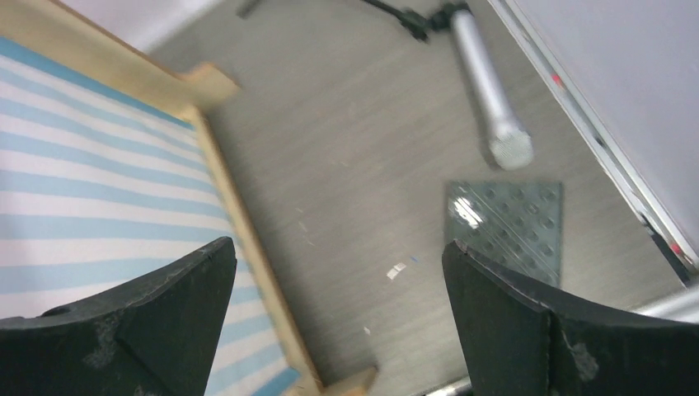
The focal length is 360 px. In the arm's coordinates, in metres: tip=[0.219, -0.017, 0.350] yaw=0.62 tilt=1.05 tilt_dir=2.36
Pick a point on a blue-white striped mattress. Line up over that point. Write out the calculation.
Blue-white striped mattress: pixel (110, 204)
Where the gripper would land: (416, 254)
Offset right in the image ≈ -0.255 m
Offset up in the image ≈ 0.044 m
Image right, in the arm's axes = (cos(yaw), sin(yaw)) = (cos(0.62), sin(0.62)) = (0.814, 0.581)
Image up, in the arm's axes = (-sin(yaw), cos(yaw)) = (-0.581, 0.814)
Move = offset right × image right + offset up × image up = -0.255 × (0.814, 0.581) + 0.044 × (-0.581, 0.814) = (-0.233, -0.112) m
Goal = tip + move = (0.219, -0.017) + (-0.233, -0.112) = (-0.014, -0.129) m
Distance to move = √((-0.233)² + (-0.112)²) = 0.259 m
Lined up to begin with (within 0.02 m)? 0.259 ≥ 0.02, so no
